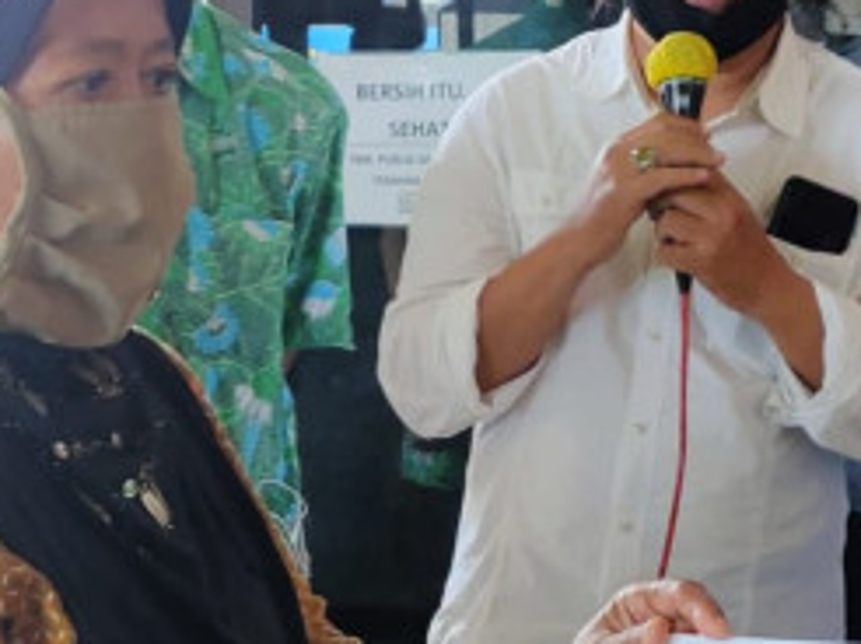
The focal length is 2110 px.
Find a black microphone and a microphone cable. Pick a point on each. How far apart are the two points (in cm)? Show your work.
Black microphone: pixel (680, 85), depth ~ 160.2 cm
Microphone cable: pixel (680, 428), depth ~ 165.6 cm
Offset across the image ~ 26.4 cm
Depth offset = 165.6 - 160.2 = 5.4 cm
Distance = sqrt(offset across the image**2 + depth offset**2) = sqrt(26.4**2 + 5.4**2) = 26.9 cm
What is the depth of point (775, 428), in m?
1.674
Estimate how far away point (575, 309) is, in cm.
166.2
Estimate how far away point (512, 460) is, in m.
1.684
